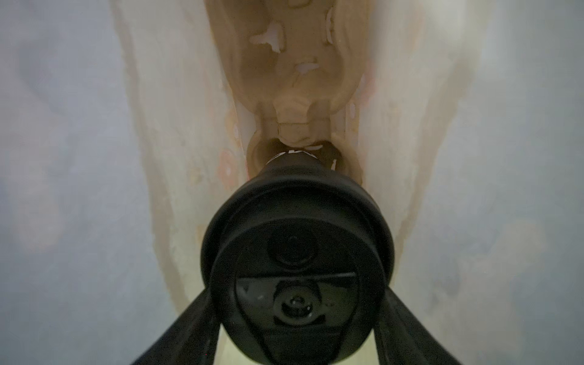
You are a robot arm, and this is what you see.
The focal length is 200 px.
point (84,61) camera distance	16 cm
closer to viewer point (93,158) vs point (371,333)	point (371,333)
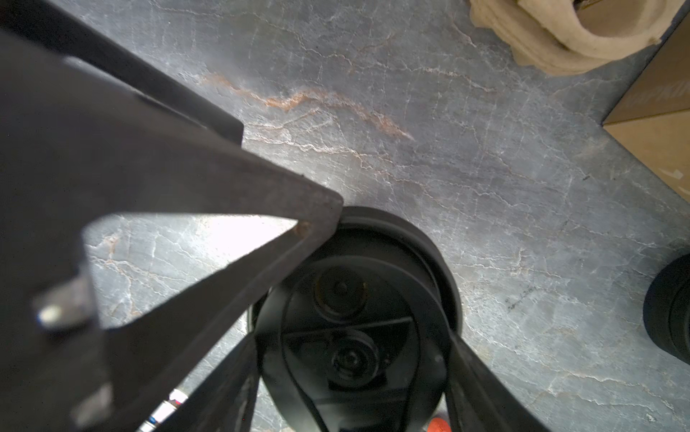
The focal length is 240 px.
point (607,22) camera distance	14 cm
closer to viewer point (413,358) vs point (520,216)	point (413,358)
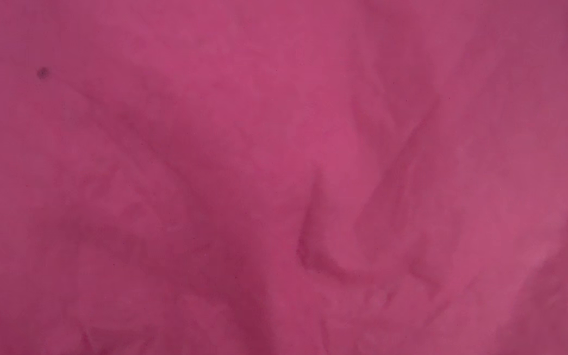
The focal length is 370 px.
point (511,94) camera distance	8 cm
